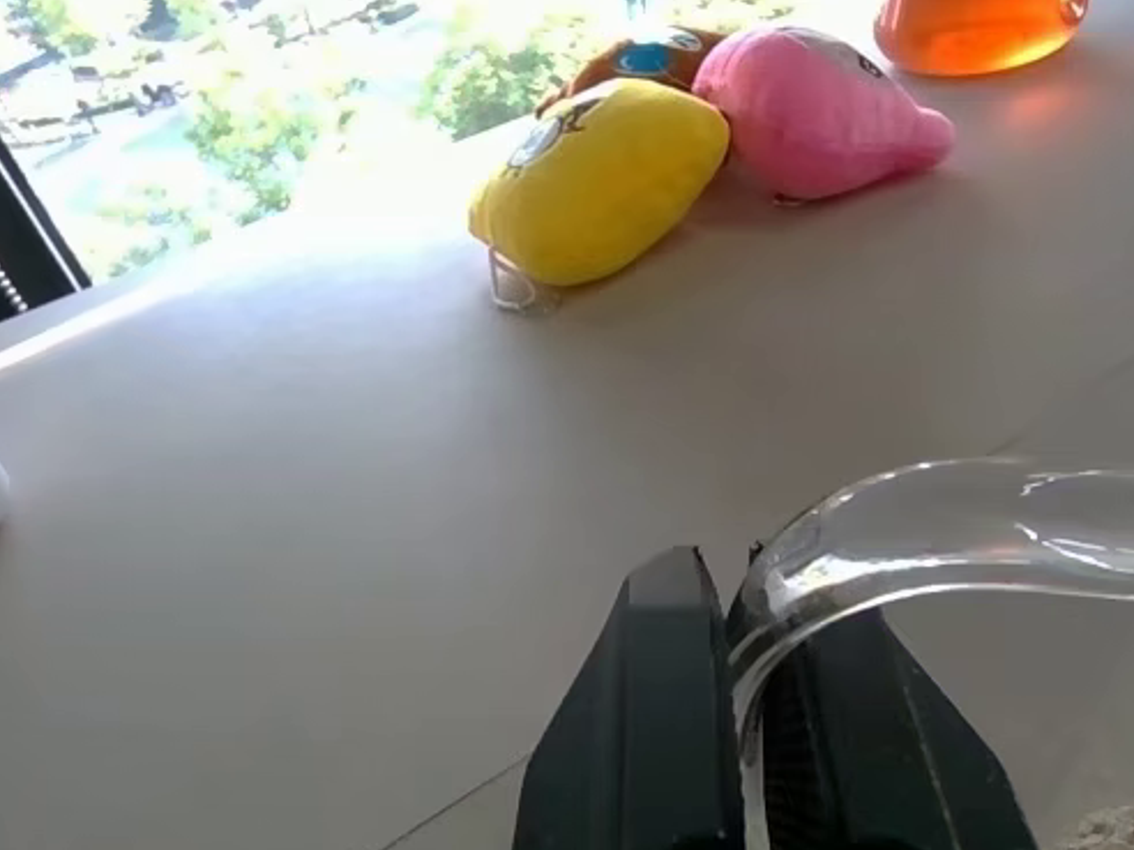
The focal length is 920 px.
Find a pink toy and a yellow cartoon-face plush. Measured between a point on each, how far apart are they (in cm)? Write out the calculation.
Pink toy: pixel (823, 125), depth ≈ 34.1 cm
Yellow cartoon-face plush: pixel (618, 160), depth ≈ 31.7 cm
Gap across the image ≈ 8.0 cm
Depth gap = 34.1 − 31.7 = 2.4 cm
Total distance = √(gap across the image² + depth gap²) = √(8.0² + 2.4²) = 8.4 cm
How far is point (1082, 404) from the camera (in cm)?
22.3
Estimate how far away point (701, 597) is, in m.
0.079
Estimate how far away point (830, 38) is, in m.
0.350
